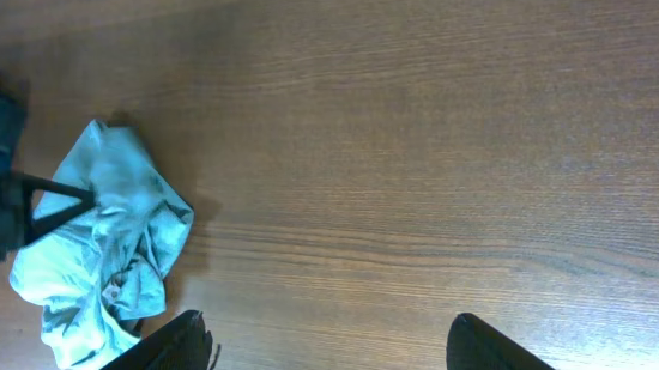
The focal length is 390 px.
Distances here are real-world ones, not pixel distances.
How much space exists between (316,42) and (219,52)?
0.11 meters

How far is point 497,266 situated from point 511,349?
0.955ft

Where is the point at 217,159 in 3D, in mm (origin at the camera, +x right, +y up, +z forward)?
(-120, 27, 416)

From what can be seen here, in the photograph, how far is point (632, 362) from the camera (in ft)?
1.01

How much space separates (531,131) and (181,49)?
36.6 cm

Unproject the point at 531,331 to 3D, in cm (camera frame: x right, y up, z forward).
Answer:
(17.3, -12.5, 33.0)

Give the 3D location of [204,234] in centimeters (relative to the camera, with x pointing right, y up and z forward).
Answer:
(-13.6, -5.3, 42.0)

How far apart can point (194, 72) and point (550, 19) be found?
348 mm

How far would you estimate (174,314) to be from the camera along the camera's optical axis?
43.0cm

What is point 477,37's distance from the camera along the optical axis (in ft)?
1.13

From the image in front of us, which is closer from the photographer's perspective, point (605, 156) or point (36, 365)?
point (605, 156)

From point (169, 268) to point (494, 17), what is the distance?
407 mm

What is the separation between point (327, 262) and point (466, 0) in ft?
0.90

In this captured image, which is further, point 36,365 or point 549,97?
point 36,365

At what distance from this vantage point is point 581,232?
0.32 m

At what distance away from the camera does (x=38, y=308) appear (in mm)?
488

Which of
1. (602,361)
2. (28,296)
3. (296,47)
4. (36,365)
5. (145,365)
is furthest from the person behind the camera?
(36,365)

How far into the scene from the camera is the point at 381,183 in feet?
1.20

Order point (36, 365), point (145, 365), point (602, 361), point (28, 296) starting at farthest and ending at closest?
point (36, 365)
point (28, 296)
point (602, 361)
point (145, 365)

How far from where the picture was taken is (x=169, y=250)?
41.0cm

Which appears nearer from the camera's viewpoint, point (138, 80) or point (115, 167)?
point (115, 167)

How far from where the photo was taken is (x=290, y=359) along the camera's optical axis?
39.1cm

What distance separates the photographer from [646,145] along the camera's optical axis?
0.31 meters
